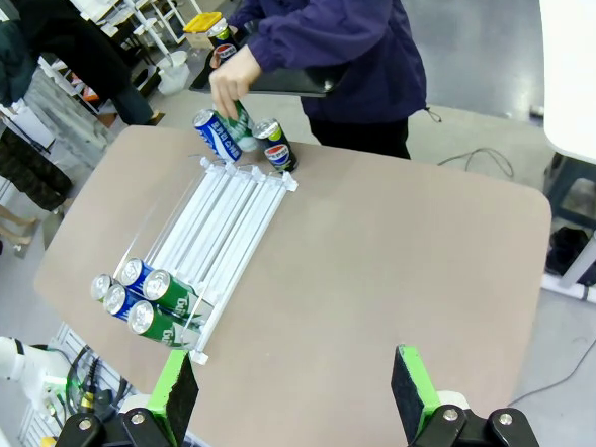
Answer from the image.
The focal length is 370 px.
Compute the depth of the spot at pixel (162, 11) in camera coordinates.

~3.26 m

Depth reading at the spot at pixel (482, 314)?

~0.48 m

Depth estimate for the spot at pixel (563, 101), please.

~0.61 m

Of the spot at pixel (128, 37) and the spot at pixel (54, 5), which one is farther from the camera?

the spot at pixel (128, 37)

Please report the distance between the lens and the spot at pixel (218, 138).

~0.74 m

